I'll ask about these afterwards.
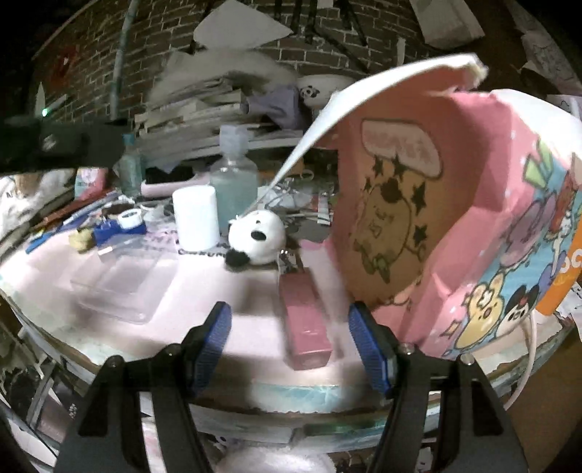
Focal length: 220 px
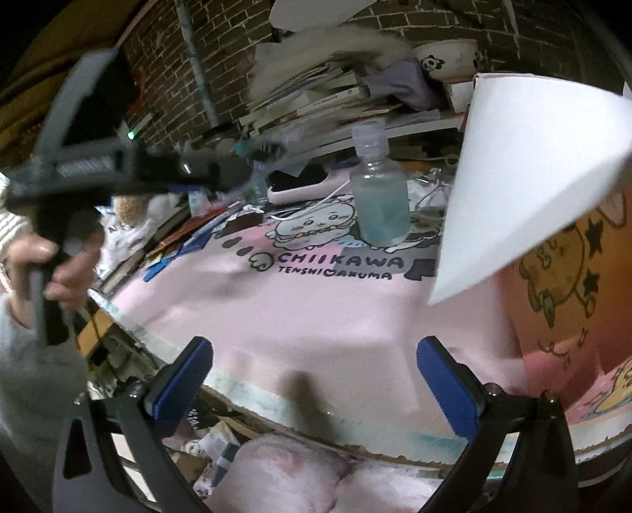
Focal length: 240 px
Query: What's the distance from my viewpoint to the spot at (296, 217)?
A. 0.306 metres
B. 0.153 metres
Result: A. 0.306 metres
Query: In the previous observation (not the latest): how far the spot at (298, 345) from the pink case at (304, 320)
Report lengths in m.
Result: 0.016 metres
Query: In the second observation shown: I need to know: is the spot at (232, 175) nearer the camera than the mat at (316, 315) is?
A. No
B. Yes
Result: B. Yes
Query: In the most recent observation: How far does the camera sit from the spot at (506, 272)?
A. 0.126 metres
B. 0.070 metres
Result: A. 0.126 metres
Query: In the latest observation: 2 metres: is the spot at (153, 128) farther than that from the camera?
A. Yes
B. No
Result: B. No
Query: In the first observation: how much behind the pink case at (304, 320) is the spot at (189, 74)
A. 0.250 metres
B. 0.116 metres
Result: A. 0.250 metres
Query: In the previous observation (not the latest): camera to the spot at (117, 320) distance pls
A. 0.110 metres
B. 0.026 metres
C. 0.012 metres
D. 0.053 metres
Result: A. 0.110 metres
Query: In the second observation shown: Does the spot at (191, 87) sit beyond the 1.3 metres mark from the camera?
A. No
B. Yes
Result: A. No
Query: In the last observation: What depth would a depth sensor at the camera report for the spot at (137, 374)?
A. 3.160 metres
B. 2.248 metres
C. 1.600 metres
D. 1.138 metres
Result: D. 1.138 metres
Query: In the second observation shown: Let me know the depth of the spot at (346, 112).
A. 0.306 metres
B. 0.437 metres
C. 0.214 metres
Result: A. 0.306 metres
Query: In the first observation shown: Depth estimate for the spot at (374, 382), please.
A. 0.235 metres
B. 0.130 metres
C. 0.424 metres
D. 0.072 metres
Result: D. 0.072 metres
